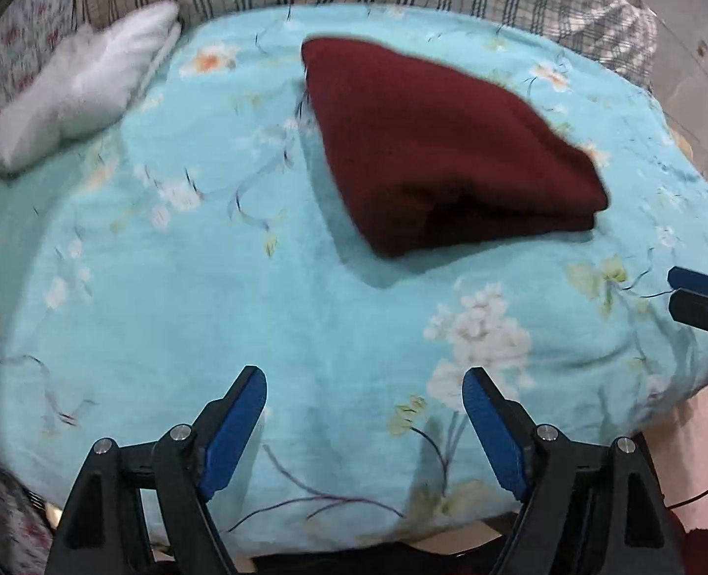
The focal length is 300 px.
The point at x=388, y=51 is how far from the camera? Around 20.7 centimetres.
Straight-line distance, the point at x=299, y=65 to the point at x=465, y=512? 44.9 centimetres
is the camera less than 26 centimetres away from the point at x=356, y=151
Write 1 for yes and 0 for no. 1
